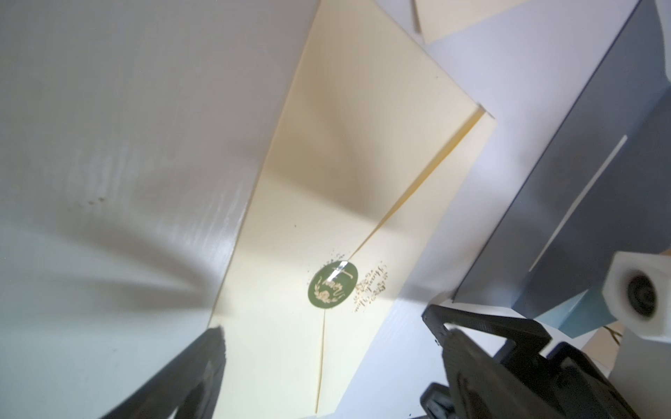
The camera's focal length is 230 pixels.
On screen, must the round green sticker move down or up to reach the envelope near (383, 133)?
Up.
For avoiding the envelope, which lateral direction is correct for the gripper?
Left.
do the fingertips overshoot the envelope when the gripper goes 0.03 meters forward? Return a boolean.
False
